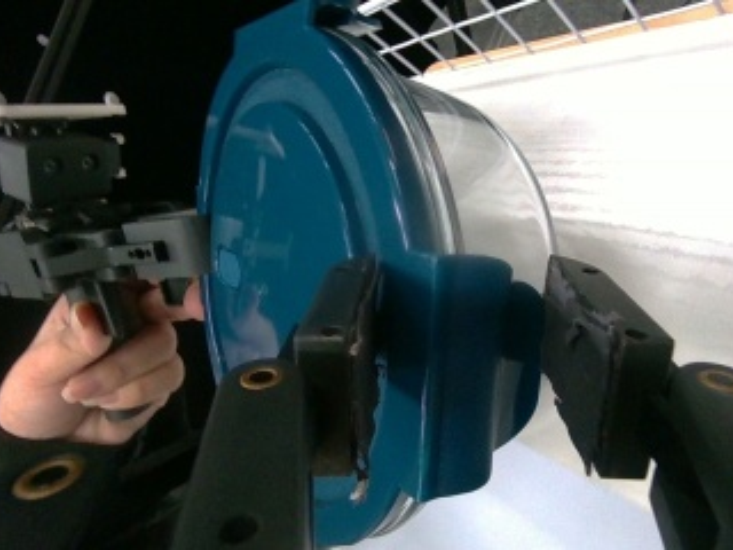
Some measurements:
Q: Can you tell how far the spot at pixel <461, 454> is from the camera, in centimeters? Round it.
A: roughly 9 cm
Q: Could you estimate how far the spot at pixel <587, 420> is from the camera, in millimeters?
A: roughly 75 mm
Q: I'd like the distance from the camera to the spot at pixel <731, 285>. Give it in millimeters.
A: roughly 279 mm
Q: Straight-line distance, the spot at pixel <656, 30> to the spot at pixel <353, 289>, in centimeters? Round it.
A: roughly 43 cm
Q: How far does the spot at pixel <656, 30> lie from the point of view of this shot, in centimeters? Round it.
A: roughly 38 cm
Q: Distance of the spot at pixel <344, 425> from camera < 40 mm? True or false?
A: false
